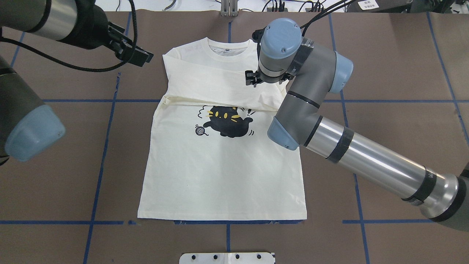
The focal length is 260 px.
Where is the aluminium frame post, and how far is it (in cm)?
(229, 8), 99.1 cm
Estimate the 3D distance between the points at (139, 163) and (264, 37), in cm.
56.1
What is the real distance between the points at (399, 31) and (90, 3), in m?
1.101
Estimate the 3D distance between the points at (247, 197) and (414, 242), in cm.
49.9
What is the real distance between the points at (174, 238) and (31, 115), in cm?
52.6
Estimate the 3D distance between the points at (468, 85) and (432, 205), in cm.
72.9
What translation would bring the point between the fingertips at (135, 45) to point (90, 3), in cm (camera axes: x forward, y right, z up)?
-17.5, 0.3, 0.1
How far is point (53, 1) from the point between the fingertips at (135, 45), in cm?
21.2
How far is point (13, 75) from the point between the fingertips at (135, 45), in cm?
24.4
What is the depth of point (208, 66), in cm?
94.1
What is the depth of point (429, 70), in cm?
95.1
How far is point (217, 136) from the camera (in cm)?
84.9
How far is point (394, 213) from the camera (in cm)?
76.7
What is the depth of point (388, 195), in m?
0.792
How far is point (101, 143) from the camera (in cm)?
83.6
